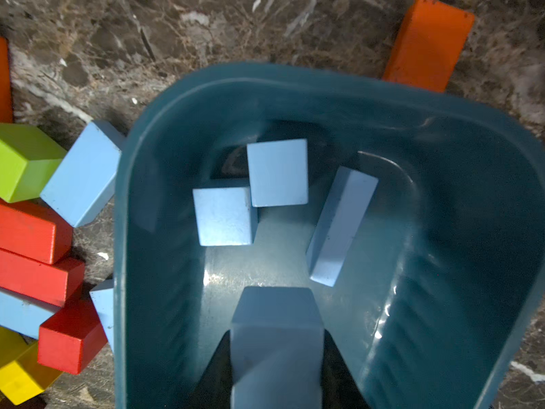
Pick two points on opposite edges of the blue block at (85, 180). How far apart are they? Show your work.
True size ≈ 6.3 cm
Edges: (61, 216), (119, 132)
Size in the image = √((119 - 61)² + (216 - 132)²) = 102 px
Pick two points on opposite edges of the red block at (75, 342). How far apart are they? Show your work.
True size ≈ 3.9 cm
Edges: (50, 317), (92, 359)
Size in the image = √((92 - 50)² + (359 - 317)²) = 59 px
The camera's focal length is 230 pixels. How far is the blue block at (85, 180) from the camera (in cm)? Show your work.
Depth = focal length · true size / size in the image = 230 · 6.3 / 102 = 14.2 cm
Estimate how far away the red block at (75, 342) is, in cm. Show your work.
Depth = focal length · true size / size in the image = 230 · 3.9 / 59 = 15.2 cm
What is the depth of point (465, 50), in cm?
12.6
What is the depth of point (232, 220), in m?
0.122
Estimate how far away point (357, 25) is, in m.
0.126
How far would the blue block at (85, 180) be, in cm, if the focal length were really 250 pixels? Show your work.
Depth = focal length · true size / size in the image = 250 · 6.3 / 102 = 15.4 cm
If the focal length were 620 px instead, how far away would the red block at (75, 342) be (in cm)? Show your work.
Depth = focal length · true size / size in the image = 620 · 3.9 / 59 = 41.0 cm
